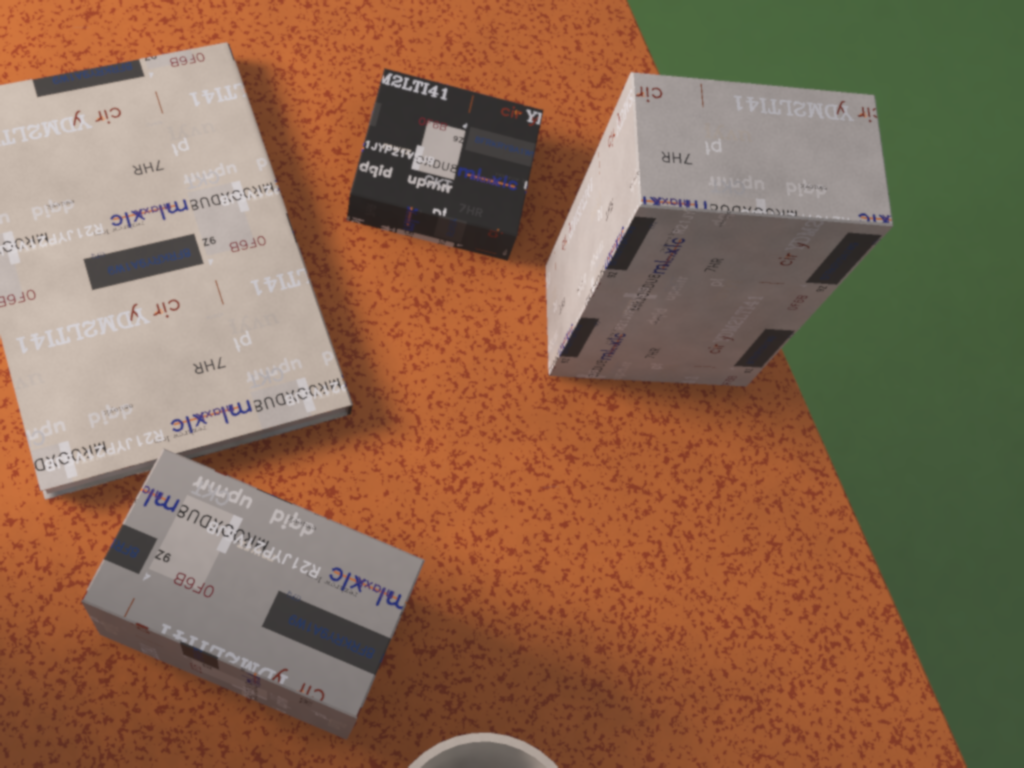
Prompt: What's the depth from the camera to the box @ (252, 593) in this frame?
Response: Depth: 0.521 metres.

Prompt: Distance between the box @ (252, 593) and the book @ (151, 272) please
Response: Somewhere around 0.183 metres.

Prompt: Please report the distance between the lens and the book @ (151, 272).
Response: I'd estimate 0.622 metres.

